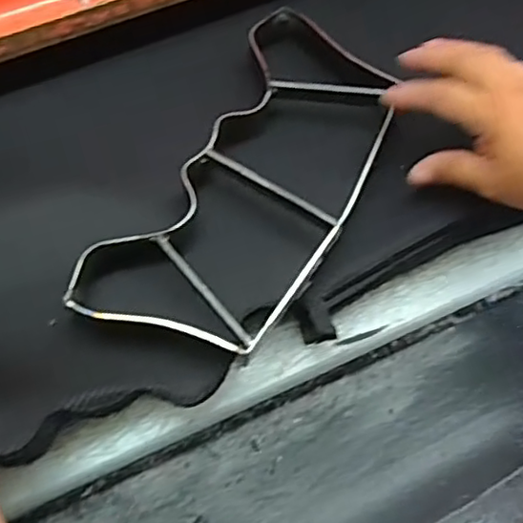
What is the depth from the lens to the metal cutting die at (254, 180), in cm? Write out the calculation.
Edge pixels: (320, 26), (98, 323)
Actual size across the line of sight ≈ 25.9 cm
Size in pixels = √((320 − 98)² + (323 − 26)²) = 371 px
Focal length ≈ 650 px
Distance from the camera = focal length × actual size / size in pixels = 650 × 25.9 / 371 = 45.4 cm
